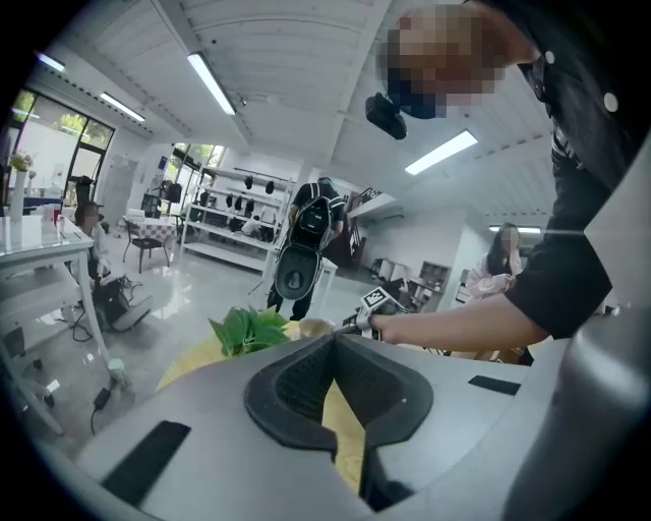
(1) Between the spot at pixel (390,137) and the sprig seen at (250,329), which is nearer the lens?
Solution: the sprig seen at (250,329)
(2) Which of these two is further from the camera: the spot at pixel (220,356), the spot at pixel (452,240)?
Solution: the spot at pixel (452,240)
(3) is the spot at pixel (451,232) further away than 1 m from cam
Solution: yes
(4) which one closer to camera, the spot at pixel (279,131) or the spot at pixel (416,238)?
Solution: the spot at pixel (279,131)
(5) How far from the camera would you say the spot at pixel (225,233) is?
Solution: approximately 2.6 m
